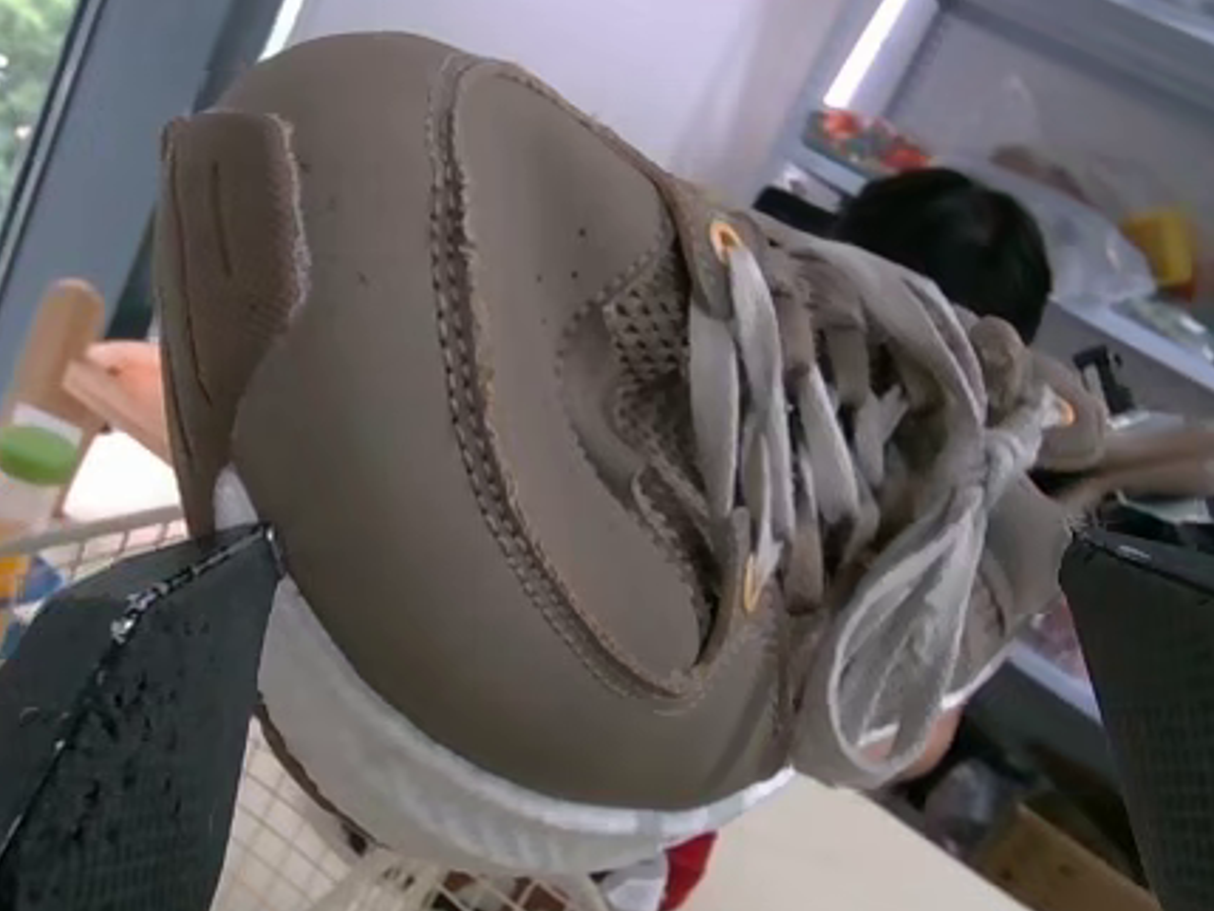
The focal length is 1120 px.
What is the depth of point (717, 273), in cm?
14.7
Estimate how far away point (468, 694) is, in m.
0.11
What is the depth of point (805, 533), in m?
0.16
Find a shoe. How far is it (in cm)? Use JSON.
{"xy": [629, 471], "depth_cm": 13.4}
